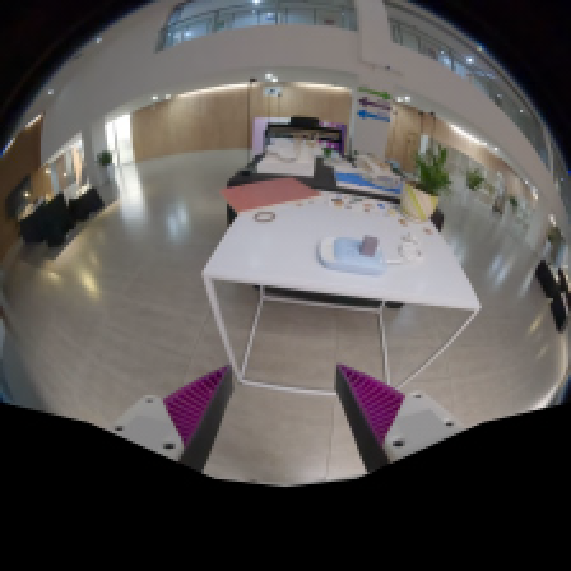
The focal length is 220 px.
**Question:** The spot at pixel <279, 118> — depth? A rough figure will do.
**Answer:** It's about 15 ft away.

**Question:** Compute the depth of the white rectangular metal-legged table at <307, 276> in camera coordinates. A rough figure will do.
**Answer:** Estimated at 2 ft.

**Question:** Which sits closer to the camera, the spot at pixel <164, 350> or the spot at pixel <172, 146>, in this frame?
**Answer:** The spot at pixel <164, 350>.

